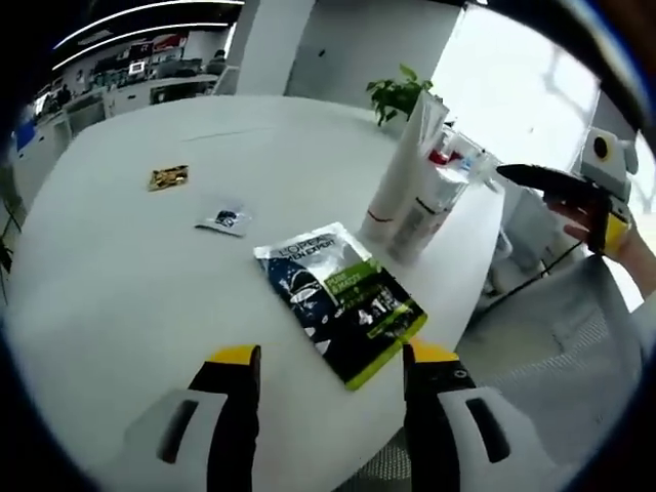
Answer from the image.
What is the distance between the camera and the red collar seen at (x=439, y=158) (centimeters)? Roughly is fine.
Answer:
roughly 23 centimeters
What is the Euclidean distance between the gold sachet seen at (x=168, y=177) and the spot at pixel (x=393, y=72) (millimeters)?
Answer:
roughly 2731 millimeters
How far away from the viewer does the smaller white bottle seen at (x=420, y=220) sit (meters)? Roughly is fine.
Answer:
roughly 0.22 meters
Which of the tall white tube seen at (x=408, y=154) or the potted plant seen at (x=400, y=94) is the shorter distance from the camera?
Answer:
the tall white tube
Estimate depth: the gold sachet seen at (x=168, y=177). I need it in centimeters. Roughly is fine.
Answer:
roughly 25 centimeters
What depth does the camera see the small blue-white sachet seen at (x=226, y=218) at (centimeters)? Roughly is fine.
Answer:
roughly 23 centimeters
